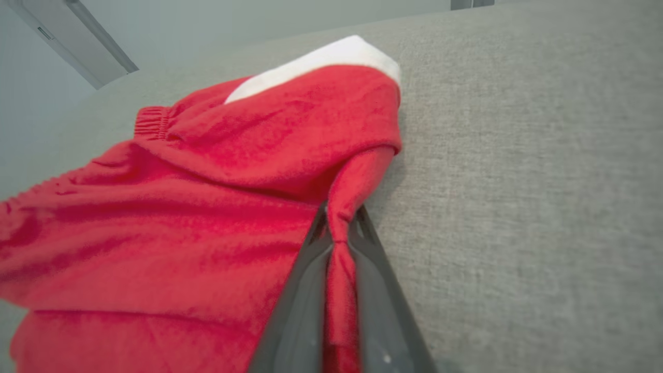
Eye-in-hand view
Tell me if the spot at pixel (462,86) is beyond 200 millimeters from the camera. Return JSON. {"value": false}
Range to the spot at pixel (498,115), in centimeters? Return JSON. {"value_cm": 11.8}
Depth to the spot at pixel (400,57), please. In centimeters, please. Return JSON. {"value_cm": 17.5}
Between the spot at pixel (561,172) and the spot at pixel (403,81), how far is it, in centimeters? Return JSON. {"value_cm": 9.5}
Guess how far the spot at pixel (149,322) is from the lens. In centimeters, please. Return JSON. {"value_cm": 9.4}
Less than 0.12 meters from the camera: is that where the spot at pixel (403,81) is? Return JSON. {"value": false}
